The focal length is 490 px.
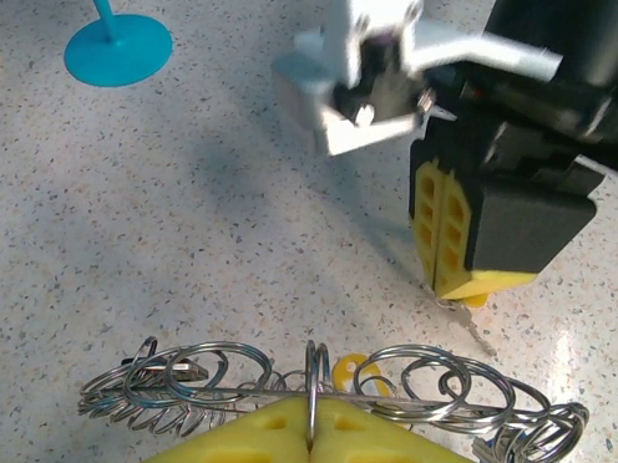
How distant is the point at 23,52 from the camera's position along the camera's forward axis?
1.124 feet

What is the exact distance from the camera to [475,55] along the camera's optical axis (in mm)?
144

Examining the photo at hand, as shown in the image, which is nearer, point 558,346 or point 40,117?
point 558,346

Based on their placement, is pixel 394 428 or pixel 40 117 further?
pixel 40 117

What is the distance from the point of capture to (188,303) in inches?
9.72

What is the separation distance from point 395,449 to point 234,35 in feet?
1.113

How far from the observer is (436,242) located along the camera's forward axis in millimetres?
206

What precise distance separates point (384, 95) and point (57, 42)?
0.306 m

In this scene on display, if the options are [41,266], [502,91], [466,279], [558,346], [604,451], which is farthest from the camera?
[41,266]

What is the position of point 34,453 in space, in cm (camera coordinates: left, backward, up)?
(12.2, -20.9, -9.9)

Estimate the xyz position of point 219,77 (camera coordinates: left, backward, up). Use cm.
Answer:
(6.0, -33.1, 10.4)

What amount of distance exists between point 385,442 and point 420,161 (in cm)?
15.0

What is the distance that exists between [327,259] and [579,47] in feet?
0.493

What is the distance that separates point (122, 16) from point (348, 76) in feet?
0.968

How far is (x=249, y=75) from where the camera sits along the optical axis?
0.333 meters

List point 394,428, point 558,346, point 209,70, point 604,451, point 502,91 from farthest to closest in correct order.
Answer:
point 209,70 → point 558,346 → point 604,451 → point 502,91 → point 394,428

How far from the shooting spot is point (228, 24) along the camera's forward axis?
360 mm

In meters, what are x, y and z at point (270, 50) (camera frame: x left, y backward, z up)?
(0.027, -0.346, 0.128)

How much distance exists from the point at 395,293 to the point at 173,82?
20.5 centimetres

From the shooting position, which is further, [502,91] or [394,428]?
[502,91]

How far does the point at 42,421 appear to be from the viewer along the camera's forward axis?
0.216 metres

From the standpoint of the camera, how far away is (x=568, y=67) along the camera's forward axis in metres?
0.155

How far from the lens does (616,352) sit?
0.771ft
